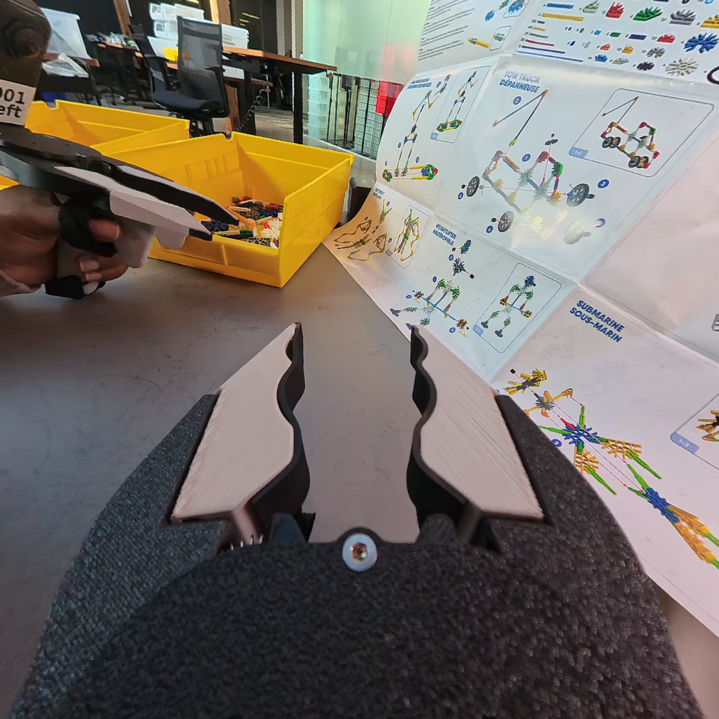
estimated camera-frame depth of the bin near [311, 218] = 37.3 cm
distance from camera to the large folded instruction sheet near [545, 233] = 26.0 cm
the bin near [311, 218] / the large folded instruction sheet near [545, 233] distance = 25.5 cm
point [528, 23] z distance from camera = 27.5 cm
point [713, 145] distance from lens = 20.3 cm
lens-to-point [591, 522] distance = 6.0 cm
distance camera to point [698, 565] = 15.9 cm
